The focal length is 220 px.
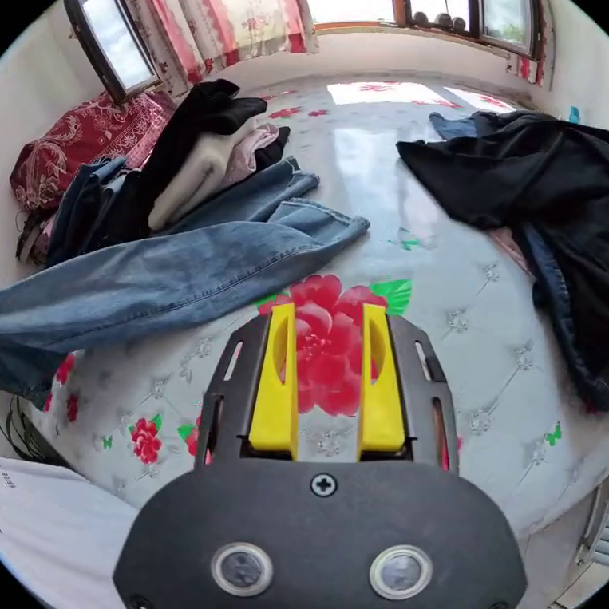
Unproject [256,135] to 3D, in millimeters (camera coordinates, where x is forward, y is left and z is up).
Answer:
(453, 120, 407)

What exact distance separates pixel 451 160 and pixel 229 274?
530 mm

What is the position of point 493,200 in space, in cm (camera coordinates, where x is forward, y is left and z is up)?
(31.3, -35.9, 20.4)

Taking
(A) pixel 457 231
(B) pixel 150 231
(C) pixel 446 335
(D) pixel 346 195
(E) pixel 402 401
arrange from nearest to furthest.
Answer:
(E) pixel 402 401 < (C) pixel 446 335 < (A) pixel 457 231 < (D) pixel 346 195 < (B) pixel 150 231

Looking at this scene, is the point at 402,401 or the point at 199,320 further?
the point at 199,320

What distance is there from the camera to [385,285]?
316mm

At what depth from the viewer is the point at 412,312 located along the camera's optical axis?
289mm

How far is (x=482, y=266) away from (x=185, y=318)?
0.50 meters

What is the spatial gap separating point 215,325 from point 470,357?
37.9cm

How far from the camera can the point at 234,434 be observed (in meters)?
0.06

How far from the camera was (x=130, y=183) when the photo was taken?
45.7cm

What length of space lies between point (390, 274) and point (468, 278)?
0.13 m

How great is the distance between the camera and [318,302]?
1.076ft

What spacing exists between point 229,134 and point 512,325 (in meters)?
0.59

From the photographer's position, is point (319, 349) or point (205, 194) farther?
point (205, 194)

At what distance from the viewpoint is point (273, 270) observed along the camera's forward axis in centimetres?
34.5

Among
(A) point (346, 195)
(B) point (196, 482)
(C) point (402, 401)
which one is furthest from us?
(A) point (346, 195)

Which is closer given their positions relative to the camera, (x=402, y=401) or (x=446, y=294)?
(x=402, y=401)

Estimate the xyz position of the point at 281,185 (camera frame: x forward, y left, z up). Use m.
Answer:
(0.471, 0.054, 0.268)

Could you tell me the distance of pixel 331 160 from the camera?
1.654 ft

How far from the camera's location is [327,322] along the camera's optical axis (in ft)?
1.02

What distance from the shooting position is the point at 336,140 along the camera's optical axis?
0.56 m

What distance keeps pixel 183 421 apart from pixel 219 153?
47.1cm
